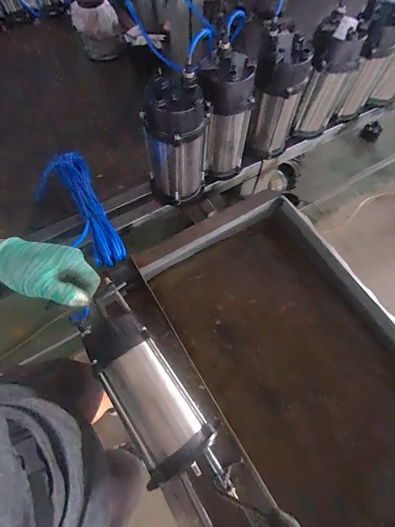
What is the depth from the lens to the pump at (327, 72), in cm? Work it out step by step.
Edge pixels: (343, 2), (310, 139)
Physical size across the view ≈ 36.8 cm
Size in the image = √((343 - 310)² + (139 - 2)²) = 141 px
Focal length ≈ 270 px
Distance = focal length × physical size / size in the image = 270 × 36.8 / 141 = 70.5 cm
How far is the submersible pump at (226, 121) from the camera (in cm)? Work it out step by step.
Edge pixels: (225, 47), (225, 179)
Physical size across the view ≈ 31.0 cm
Size in the image = 179 - 47 = 132 px
Distance = focal length × physical size / size in the image = 270 × 31.0 / 132 = 63.4 cm
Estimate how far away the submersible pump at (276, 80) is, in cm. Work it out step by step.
Edge pixels: (290, 19), (268, 158)
Physical size across the view ≈ 35.0 cm
Size in the image = √((290 - 268)² + (158 - 19)²) = 141 px
Distance = focal length × physical size / size in the image = 270 × 35.0 / 141 = 67.0 cm
